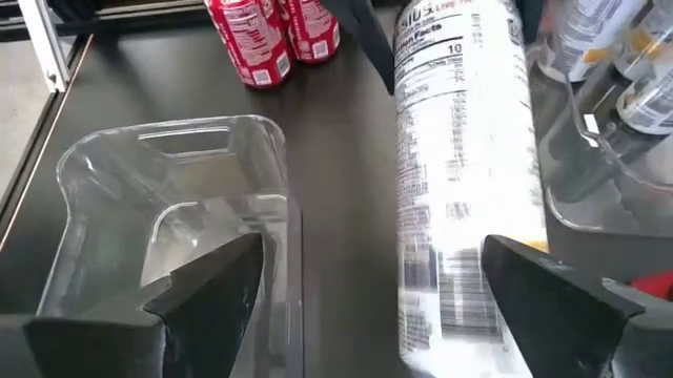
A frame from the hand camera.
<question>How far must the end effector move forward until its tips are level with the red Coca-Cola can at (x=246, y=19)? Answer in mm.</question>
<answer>~261 mm</answer>
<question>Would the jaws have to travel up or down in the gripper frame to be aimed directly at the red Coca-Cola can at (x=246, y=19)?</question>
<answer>Up</answer>
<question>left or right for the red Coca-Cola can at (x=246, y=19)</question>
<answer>Left</answer>
